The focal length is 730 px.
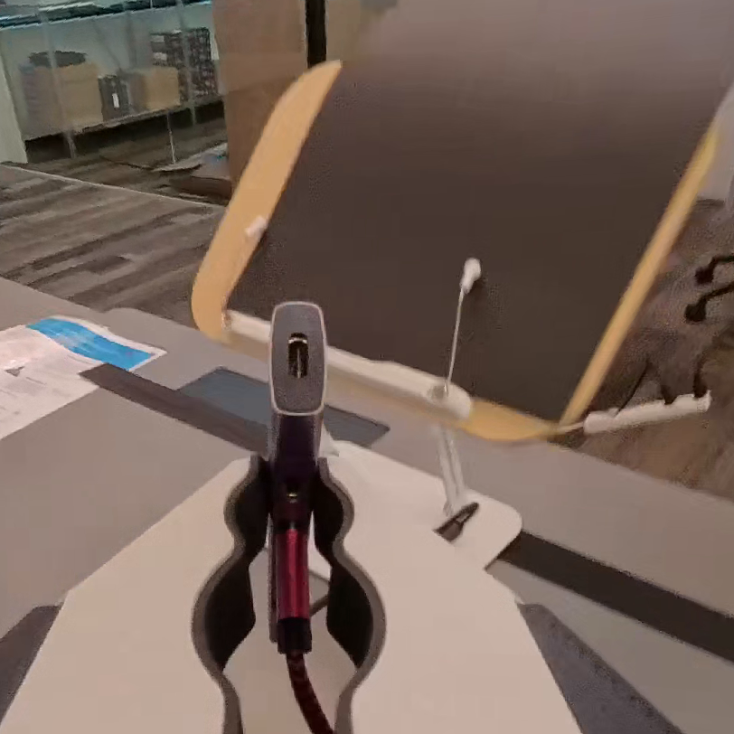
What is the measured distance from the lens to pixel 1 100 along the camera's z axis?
5204mm

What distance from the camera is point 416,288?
20.48 inches

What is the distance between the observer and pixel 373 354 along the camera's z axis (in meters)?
0.511

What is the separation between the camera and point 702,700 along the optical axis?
456 millimetres

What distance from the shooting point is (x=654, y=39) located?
53.4 centimetres

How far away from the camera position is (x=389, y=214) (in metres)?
0.557
